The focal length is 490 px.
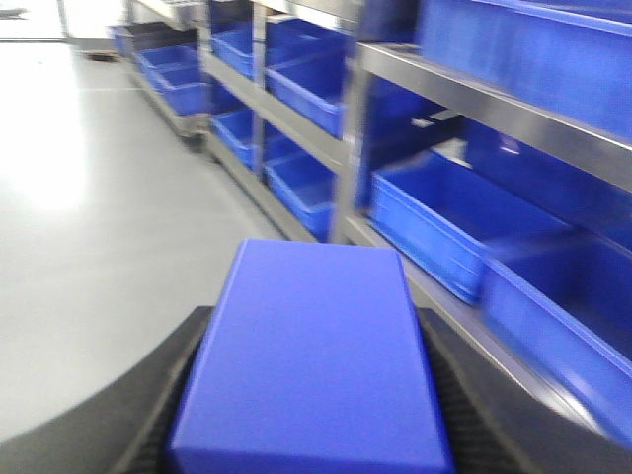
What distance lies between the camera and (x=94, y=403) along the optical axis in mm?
86

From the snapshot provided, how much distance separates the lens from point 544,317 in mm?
937

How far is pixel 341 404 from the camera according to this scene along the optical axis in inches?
3.61

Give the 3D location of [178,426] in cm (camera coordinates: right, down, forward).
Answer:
(-2.3, 3.4, 8.2)

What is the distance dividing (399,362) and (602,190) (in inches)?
51.08

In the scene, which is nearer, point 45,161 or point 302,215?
point 302,215

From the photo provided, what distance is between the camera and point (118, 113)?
3220 mm

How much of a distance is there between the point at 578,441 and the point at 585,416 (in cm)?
95.5

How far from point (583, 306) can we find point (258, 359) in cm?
128.0

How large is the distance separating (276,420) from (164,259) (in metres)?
1.865

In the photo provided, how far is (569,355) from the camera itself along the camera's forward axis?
899 mm

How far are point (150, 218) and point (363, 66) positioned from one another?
125.2cm

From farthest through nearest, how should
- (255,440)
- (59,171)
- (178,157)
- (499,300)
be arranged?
(178,157) > (59,171) > (499,300) > (255,440)

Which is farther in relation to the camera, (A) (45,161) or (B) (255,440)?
(A) (45,161)

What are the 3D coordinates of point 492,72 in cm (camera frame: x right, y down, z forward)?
(34.4, -29.1, 96.0)

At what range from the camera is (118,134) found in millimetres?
2902

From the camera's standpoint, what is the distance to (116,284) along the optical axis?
170.7 cm

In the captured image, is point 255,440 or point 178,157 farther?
point 178,157

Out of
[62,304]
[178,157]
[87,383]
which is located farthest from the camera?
[178,157]

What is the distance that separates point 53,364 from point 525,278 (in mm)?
1272

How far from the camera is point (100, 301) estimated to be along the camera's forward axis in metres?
1.626

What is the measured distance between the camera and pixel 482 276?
1090mm

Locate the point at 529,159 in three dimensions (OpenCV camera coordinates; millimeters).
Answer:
(571, -166, 1315)
